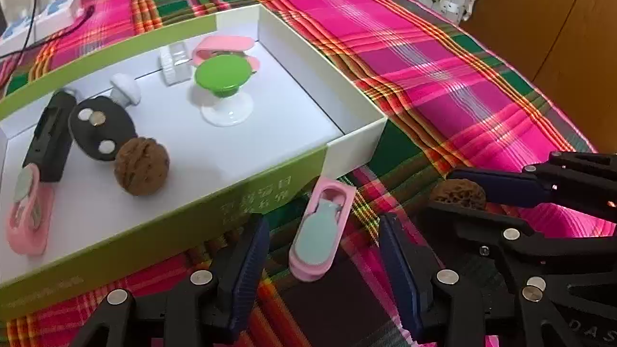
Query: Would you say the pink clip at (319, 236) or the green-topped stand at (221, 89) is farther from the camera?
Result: The green-topped stand.
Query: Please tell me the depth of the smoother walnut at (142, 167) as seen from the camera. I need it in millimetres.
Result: 120 mm.
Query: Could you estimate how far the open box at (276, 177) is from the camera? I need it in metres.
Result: 0.118 m.
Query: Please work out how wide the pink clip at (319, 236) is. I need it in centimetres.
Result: 1.8 cm.
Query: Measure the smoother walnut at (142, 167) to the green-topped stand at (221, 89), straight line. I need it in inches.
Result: 2.3 in.
